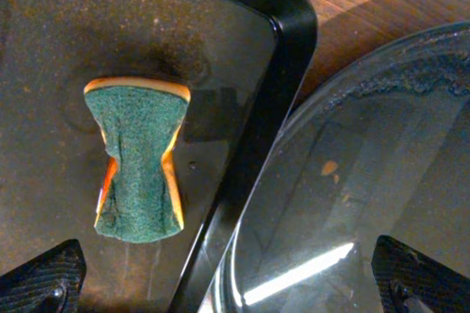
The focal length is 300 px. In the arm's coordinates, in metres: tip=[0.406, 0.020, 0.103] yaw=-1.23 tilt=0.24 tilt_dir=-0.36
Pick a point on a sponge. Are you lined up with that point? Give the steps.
Sponge: pixel (137, 168)
Going straight down, the gripper lands at: (204, 156)
Offset right in the image ≈ -0.039 m
Offset up in the image ≈ 0.004 m
Image right, in the arm's axes = (cos(yaw), sin(yaw)) = (cos(-1.23), sin(-1.23)) = (0.334, -0.942)
Image up, in the arm's axes = (-sin(yaw), cos(yaw)) = (0.942, 0.334)
Move = offset right * image right + offset up * image up = -0.039 * (0.334, -0.942) + 0.004 * (0.942, 0.334) = (-0.009, 0.038) m
New position = tip + move = (0.406, 0.020) + (-0.009, 0.038) = (0.397, 0.058) m
Length of the move = sqrt((-0.009)^2 + 0.038^2) = 0.039 m
Lined up (within 0.02 m)? 0.039 >= 0.02, so no
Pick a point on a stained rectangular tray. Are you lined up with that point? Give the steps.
Stained rectangular tray: pixel (22, 150)
Going straight down, the gripper lands at: (204, 156)
Offset right in the image ≈ -0.113 m
Offset up in the image ≈ 0.008 m
Image right, in the arm's axes = (cos(yaw), sin(yaw)) = (cos(-1.23), sin(-1.23)) = (0.334, -0.942)
Image up, in the arm's axes = (-sin(yaw), cos(yaw)) = (0.942, 0.334)
Move = offset right * image right + offset up * image up = -0.113 * (0.334, -0.942) + 0.008 * (0.942, 0.334) = (-0.030, 0.109) m
New position = tip + move = (0.406, 0.020) + (-0.030, 0.109) = (0.376, 0.129) m
Length of the move = sqrt((-0.030)^2 + 0.109^2) = 0.113 m
Lined up (within 0.02 m)? 0.113 >= 0.02, so no
